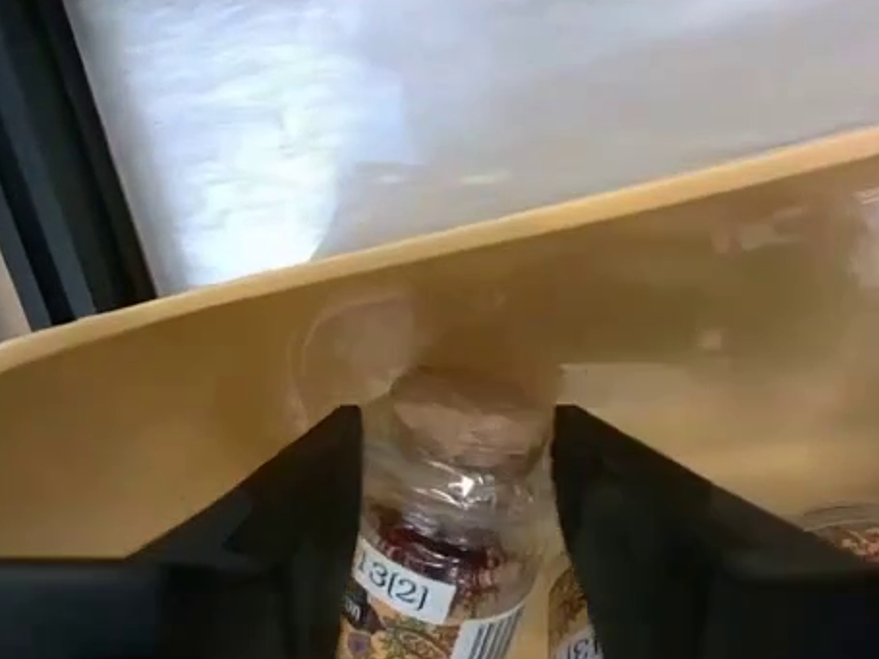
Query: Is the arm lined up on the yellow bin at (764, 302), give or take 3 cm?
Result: No.
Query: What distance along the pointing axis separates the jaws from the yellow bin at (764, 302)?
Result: 0.012 m forward.
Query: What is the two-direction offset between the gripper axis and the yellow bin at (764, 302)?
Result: It's 0.055 m right and 0.021 m up.
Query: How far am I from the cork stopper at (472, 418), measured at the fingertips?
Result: About 0.007 m from the cork stopper at (472, 418).
